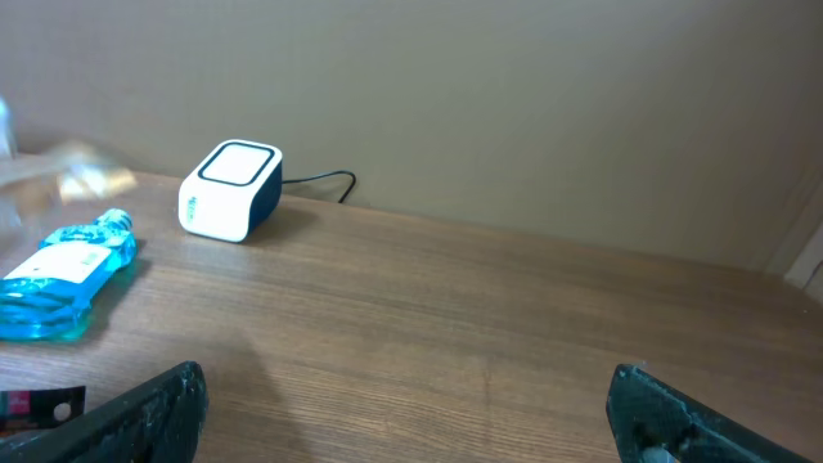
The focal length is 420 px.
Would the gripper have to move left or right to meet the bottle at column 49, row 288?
left
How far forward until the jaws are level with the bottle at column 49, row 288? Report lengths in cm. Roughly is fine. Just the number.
20
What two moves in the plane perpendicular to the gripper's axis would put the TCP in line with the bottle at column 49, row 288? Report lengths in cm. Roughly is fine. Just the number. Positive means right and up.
[-28, -11]
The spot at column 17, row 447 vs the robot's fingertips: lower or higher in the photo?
lower
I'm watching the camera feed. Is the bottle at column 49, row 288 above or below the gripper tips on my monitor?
above
